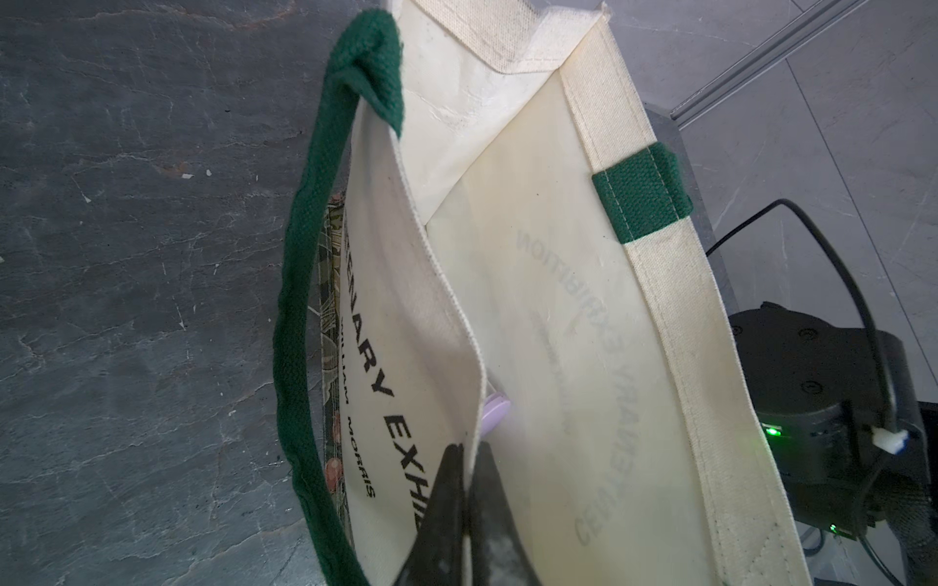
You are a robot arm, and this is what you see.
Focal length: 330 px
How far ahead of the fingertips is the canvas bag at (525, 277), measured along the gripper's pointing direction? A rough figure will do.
15cm
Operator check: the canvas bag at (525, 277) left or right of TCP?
right
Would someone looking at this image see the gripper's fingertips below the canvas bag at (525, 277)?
yes
